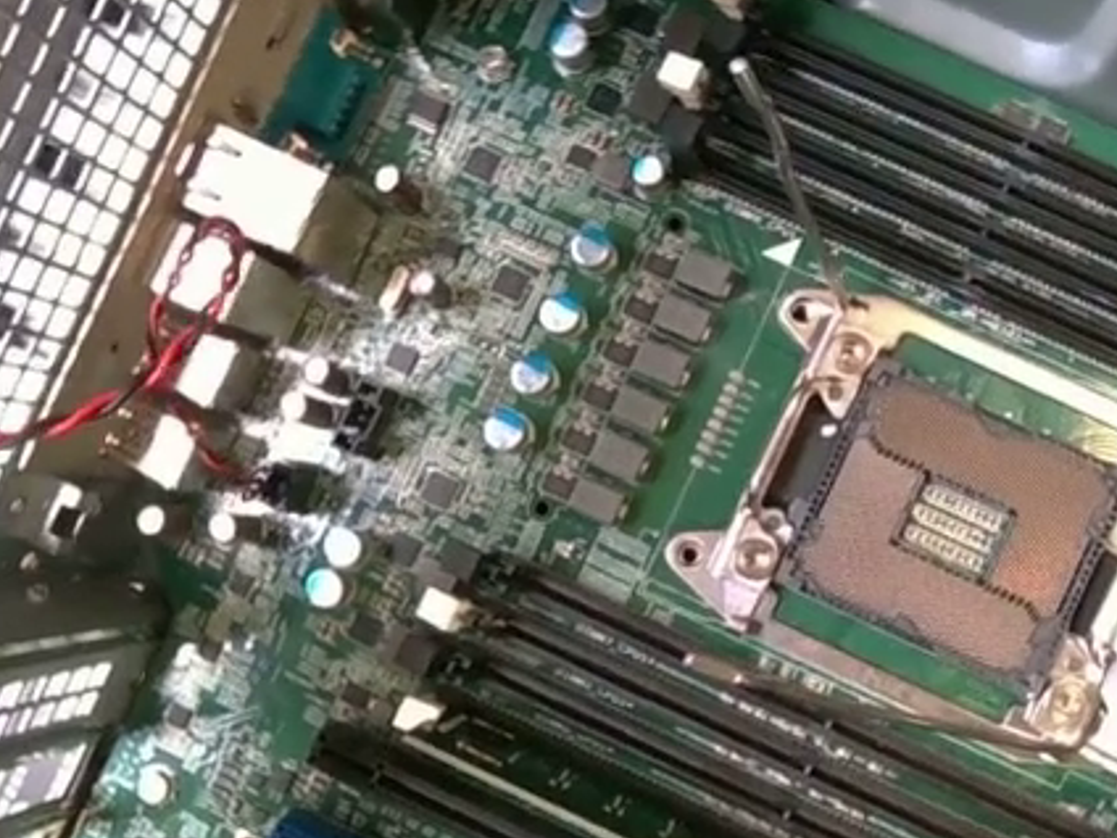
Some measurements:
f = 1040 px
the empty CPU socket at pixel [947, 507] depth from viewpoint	21.6 centimetres
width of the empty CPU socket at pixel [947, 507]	5.7 centimetres
